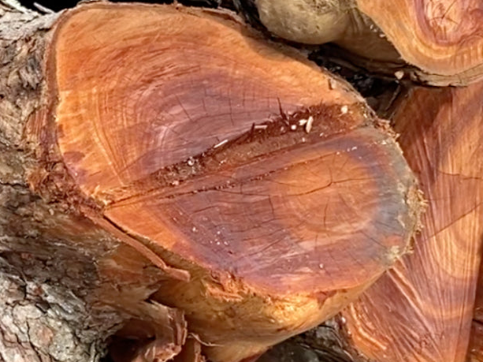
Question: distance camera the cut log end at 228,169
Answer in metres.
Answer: around 1.753 metres

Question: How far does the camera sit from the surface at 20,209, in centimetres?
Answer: around 173.2 centimetres

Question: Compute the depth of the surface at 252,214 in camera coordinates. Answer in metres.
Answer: around 1.747 metres

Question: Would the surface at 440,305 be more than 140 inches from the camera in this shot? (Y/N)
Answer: N

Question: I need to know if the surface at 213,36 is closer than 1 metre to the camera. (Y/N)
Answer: N

